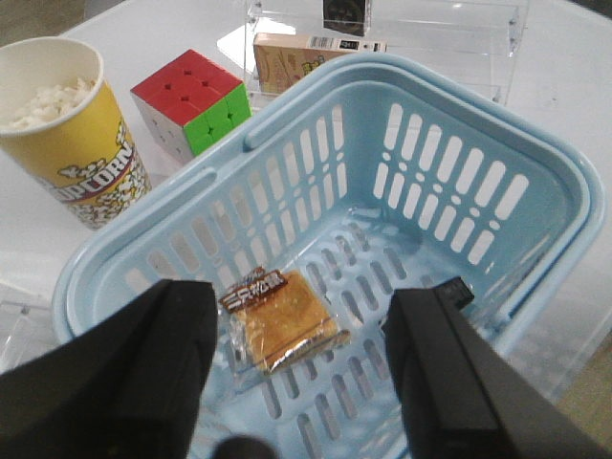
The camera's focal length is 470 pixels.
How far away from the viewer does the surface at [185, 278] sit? 37.0 centimetres
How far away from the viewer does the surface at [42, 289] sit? 48.8 centimetres
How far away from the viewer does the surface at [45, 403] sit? 6.8 centimetres
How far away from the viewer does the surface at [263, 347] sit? 38.6 centimetres
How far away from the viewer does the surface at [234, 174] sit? 34.4 centimetres
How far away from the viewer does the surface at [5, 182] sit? 56.8 centimetres
